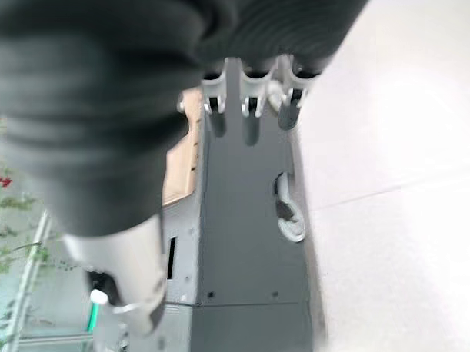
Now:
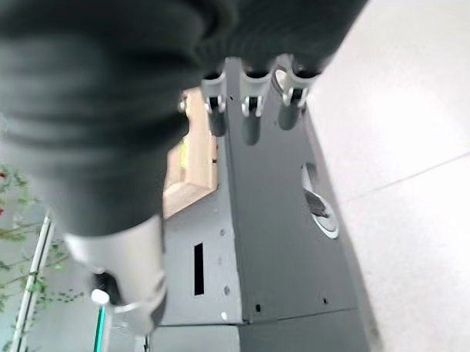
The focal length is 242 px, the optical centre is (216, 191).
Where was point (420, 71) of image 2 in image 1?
[398, 93]
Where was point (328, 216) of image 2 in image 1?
[297, 221]
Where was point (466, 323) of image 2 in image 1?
[395, 326]
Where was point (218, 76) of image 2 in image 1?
on the gripper
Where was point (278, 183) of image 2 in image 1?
[251, 189]
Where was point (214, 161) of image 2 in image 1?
[193, 168]
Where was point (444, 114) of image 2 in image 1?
[410, 138]
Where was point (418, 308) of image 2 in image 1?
[358, 308]
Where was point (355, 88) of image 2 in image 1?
[340, 100]
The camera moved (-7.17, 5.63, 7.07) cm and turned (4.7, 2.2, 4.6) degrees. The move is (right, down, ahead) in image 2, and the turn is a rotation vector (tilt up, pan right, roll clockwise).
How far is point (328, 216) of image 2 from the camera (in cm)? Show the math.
Match in image 1: (297, 221)
Lens distortion: small
Corrected for the turn = (297, 221) rotated by (-4.7, -2.2, -4.6) degrees = (291, 235)
Shift in x = 291 - 328 = -37 px
Pixels from centre = 291 - 216 = 75 px
Depth = (focal length * move right - pixels from centre * move ahead) / shift = (242 * (-7.17) - 75 * 7.07) / (-37) = (-1735.14 - 530.25) / (-37) = -2265.39 / (-37) = 61.2 cm
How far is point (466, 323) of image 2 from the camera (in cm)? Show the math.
Match in image 1: (395, 326)
Lens distortion: too large to triangulate
Depth by eye ~ 41.8 cm
